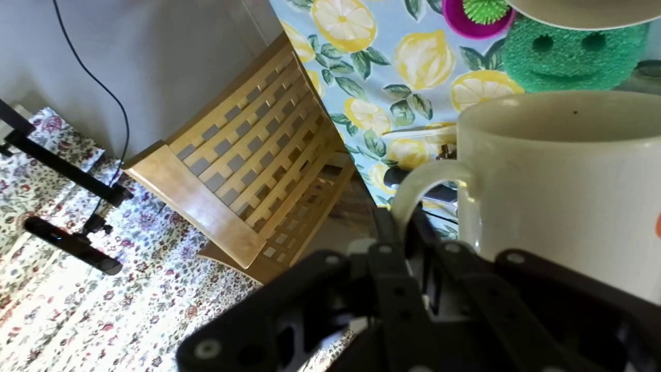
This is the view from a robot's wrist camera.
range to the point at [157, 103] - 54.9 in
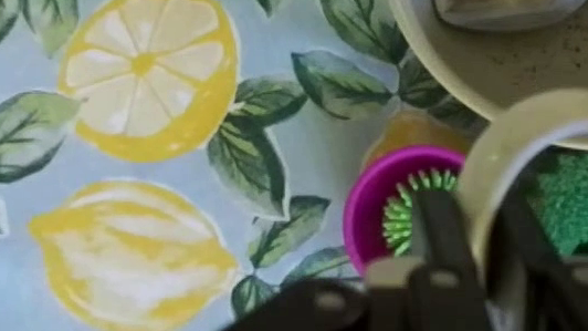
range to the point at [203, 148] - 13.4 in
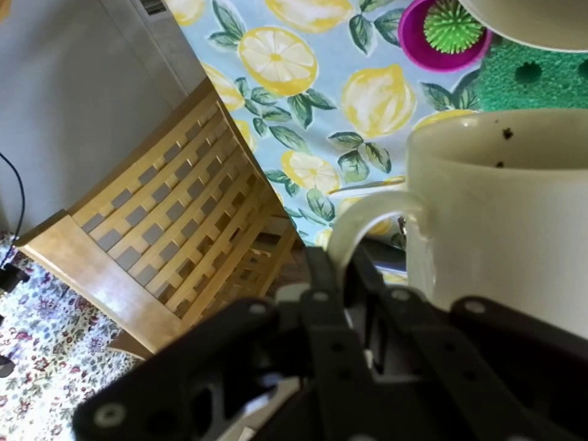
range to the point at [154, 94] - 65.1 in
